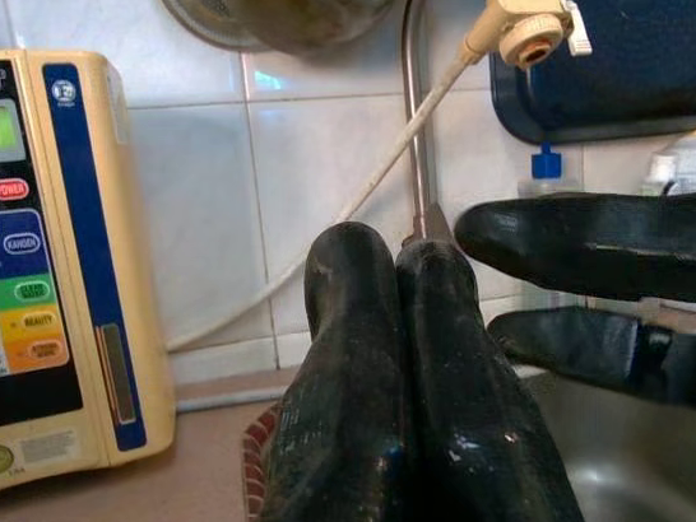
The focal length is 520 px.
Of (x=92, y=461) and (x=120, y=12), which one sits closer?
(x=92, y=461)

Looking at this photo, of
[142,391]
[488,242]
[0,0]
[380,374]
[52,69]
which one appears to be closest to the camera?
[380,374]

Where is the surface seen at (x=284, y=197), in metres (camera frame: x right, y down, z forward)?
(-0.063, -0.063, 0.508)

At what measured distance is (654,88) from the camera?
20.35 inches

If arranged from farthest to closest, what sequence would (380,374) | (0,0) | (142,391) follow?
(0,0) > (142,391) > (380,374)

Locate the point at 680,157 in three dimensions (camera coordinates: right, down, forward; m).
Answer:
(0.366, -0.115, 0.553)

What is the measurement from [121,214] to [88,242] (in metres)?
0.026

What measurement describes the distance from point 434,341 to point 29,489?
395 mm

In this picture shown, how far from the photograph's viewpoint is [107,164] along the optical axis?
12.37 inches

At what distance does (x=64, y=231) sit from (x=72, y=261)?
0.019 m

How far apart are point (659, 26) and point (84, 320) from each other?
1.910 ft

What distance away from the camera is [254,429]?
0.418m

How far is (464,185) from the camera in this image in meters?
0.555

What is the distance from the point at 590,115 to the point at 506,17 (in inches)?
9.45

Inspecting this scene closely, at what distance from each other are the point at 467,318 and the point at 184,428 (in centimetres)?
40.4

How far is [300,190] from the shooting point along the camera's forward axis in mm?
511

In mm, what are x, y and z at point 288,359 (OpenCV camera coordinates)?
(-61, 101, 527)

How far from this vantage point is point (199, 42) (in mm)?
472

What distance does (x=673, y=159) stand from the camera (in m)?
0.550

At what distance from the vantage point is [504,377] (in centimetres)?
6.4

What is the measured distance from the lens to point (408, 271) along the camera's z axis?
9.4 centimetres

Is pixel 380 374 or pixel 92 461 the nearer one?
pixel 380 374

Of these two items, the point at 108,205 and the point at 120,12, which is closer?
the point at 108,205
